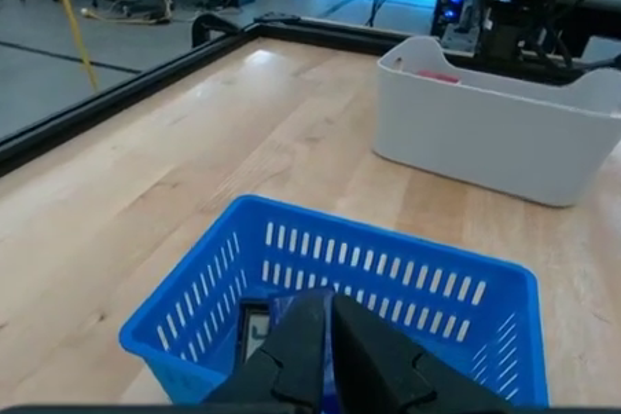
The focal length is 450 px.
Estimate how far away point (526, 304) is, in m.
0.20
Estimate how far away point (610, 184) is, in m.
0.41
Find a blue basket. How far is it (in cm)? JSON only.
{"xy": [455, 296], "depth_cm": 23.2}
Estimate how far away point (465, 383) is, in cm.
6.4
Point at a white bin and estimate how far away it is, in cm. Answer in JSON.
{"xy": [520, 136], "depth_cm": 34.6}
